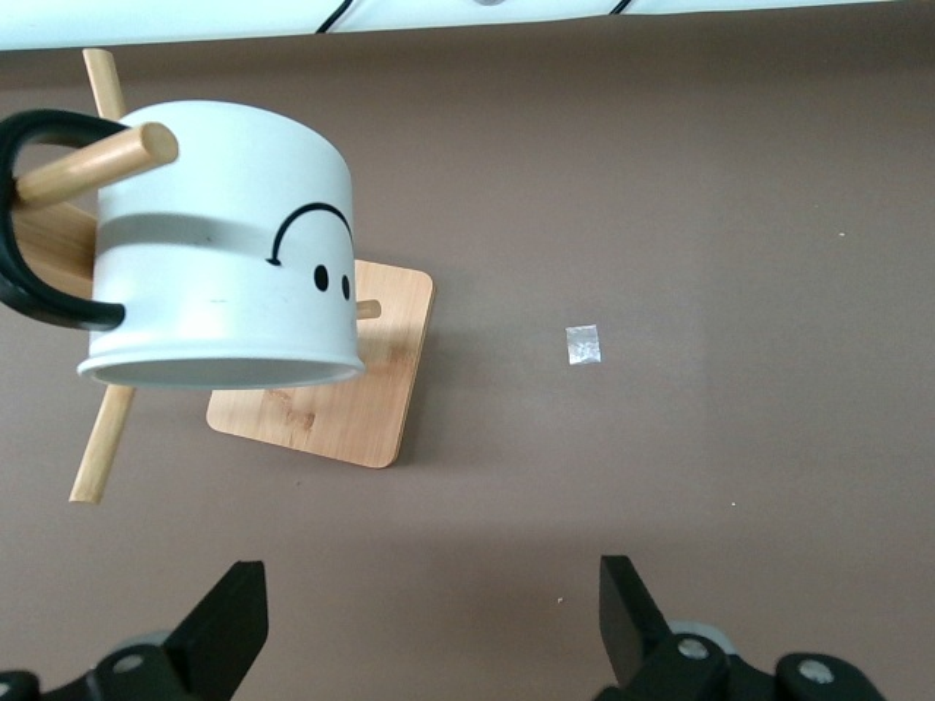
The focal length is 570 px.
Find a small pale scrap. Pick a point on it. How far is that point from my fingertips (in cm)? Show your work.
Where the fingertips would meet: at (436, 570), depth: about 16.4 cm
Small pale scrap: at (582, 336), depth: about 44.5 cm
Ahead = object depth - fingertip depth = 44.5 - 16.4 = 28.1 cm
Right of the fingertips: about 9.7 cm
Down from the fingertips: about -7.8 cm
Straight-line distance = sqrt(ahead^2 + right^2 + down^2) = sqrt(28.1^2 + 9.7^2 + (-7.8)^2) = 30.7 cm
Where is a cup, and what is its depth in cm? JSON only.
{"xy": [225, 256], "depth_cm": 17.5}
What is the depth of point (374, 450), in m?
0.443
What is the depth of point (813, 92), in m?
0.451
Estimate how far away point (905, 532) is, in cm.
40.1
